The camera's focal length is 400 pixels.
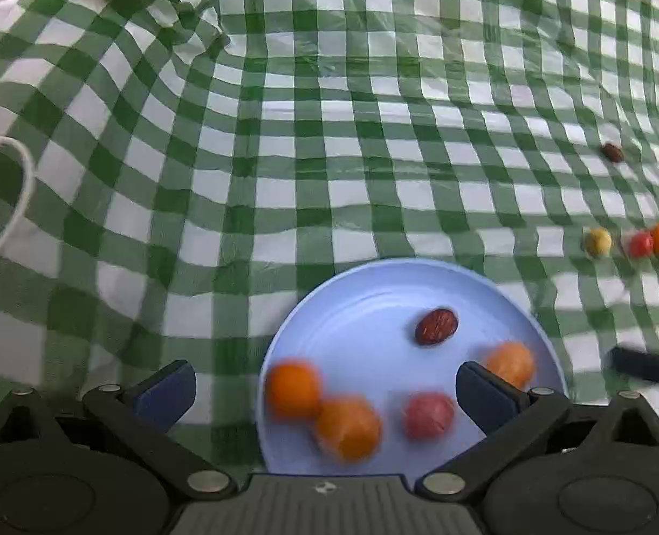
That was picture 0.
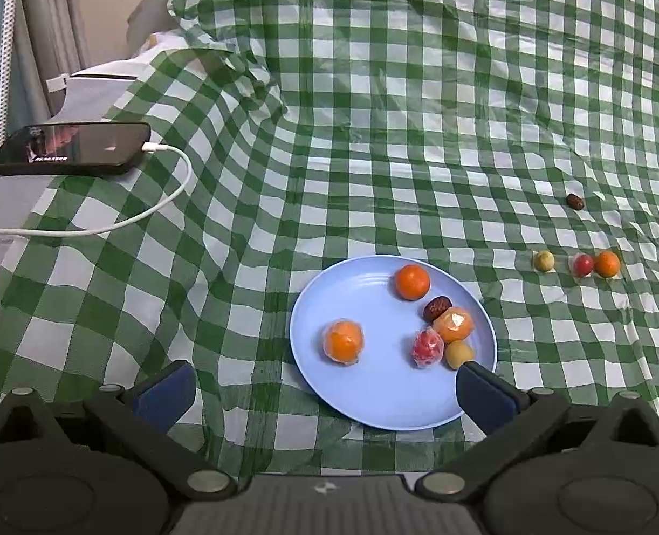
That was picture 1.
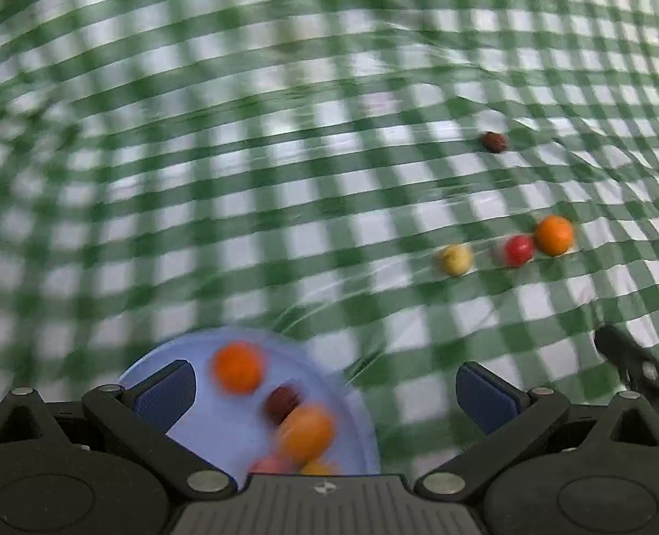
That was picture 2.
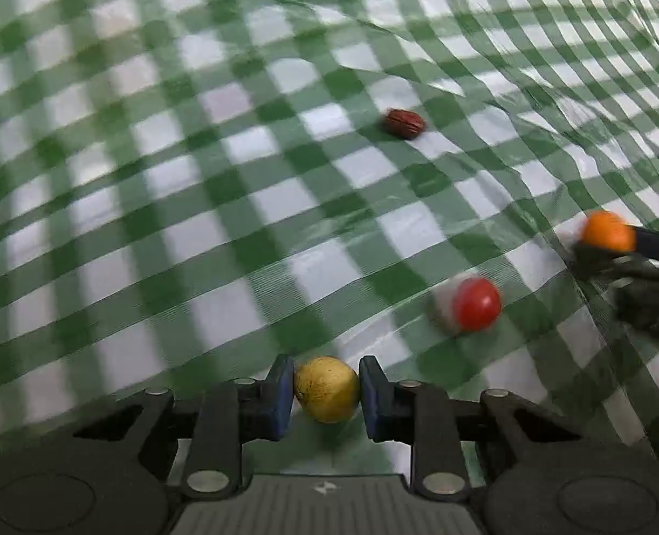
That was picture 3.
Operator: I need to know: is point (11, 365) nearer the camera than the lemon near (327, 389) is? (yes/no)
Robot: No
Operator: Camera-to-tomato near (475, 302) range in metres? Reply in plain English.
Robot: Its depth is about 0.19 m.
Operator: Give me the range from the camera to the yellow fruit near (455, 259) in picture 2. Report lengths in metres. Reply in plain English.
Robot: 0.32 m, roughly.
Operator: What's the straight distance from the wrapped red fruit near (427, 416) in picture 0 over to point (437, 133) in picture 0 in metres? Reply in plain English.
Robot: My estimate is 0.29 m.
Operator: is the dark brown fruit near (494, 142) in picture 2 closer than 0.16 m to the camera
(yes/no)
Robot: No
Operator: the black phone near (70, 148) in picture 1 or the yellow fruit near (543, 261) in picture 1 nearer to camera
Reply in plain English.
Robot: The black phone.
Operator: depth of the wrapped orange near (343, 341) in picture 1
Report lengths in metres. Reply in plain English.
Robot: Estimated at 0.34 m.
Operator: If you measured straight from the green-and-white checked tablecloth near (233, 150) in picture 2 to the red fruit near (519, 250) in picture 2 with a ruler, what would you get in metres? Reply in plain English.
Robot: I'd say 0.31 m.
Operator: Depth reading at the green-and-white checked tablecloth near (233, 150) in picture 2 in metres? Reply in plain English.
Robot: About 0.42 m.
